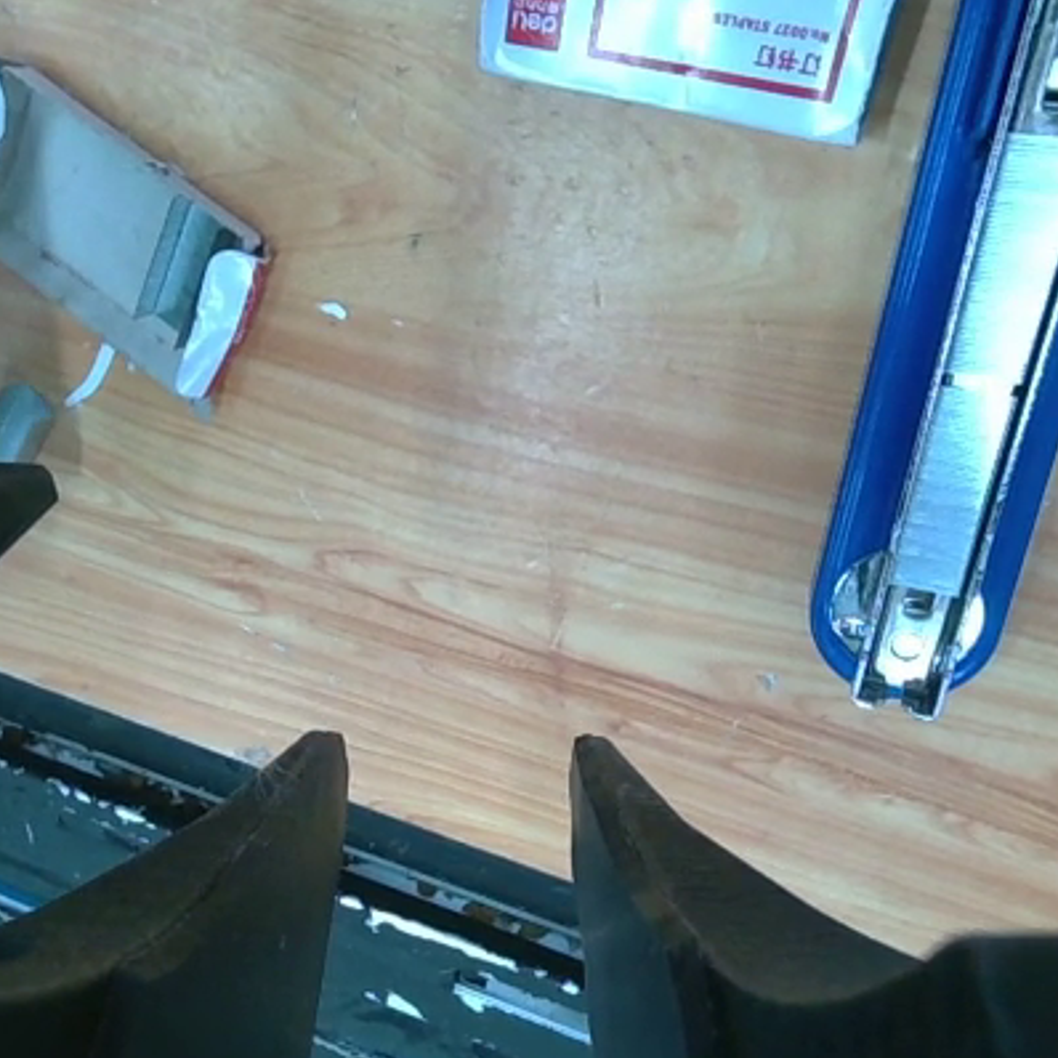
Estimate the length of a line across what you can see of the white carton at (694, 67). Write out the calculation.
Real span ≈ 6.7 cm
Opposite edges: (485, 67), (875, 67)
Span in pixels = 875 - 485 = 390 px
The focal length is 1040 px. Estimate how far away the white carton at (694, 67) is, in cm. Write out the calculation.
Distance = focal length * real span / span in pixels = 1040 * 6.7 / 390 = 17.9 cm
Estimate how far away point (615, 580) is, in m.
0.235
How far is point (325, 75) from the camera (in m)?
0.208
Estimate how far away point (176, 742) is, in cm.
33.3
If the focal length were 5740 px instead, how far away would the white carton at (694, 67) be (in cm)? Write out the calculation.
Distance = focal length * real span / span in pixels = 5740 * 6.7 / 390 = 98.6 cm
